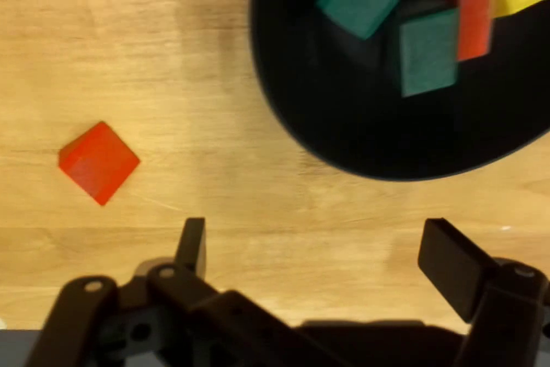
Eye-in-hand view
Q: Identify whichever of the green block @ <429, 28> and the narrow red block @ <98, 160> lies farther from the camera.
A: narrow red block
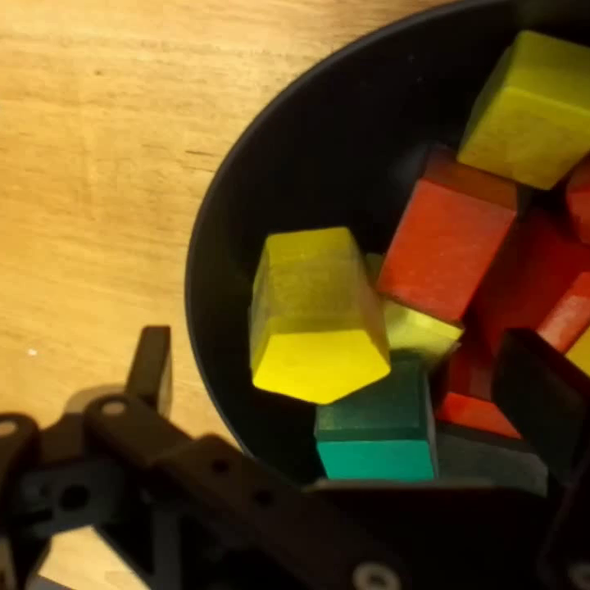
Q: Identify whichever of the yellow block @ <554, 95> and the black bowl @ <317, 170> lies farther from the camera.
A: black bowl
